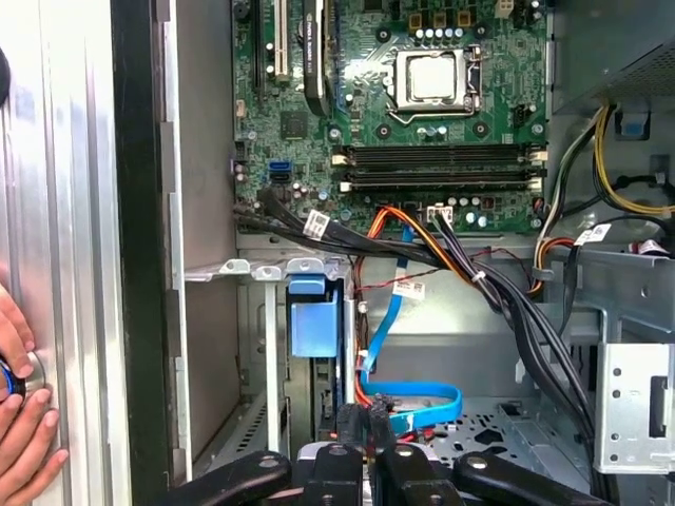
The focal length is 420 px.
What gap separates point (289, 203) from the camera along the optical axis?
1.096 ft

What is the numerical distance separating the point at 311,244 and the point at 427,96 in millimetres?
149

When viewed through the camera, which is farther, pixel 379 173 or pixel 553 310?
pixel 379 173

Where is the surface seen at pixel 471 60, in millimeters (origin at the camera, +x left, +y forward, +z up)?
(-104, 318, 152)

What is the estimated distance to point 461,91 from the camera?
0.318 meters

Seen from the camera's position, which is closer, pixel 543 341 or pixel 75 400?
pixel 543 341

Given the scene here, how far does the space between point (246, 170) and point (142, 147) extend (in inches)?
6.05

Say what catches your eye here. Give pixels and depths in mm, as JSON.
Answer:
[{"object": "silver processor", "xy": [435, 79], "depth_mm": 319}]

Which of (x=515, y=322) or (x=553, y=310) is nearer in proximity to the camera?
(x=515, y=322)

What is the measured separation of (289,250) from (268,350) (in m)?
0.156

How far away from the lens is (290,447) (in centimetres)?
21.0

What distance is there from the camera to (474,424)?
12.79 inches

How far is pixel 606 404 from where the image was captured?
0.187 metres

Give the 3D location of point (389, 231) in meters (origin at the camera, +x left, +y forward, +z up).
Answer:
(-0.043, 0.334, 0.022)

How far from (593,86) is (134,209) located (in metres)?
0.285

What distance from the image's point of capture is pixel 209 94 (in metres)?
0.290

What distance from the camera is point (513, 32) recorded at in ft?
1.041

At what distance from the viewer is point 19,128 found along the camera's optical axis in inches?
14.53
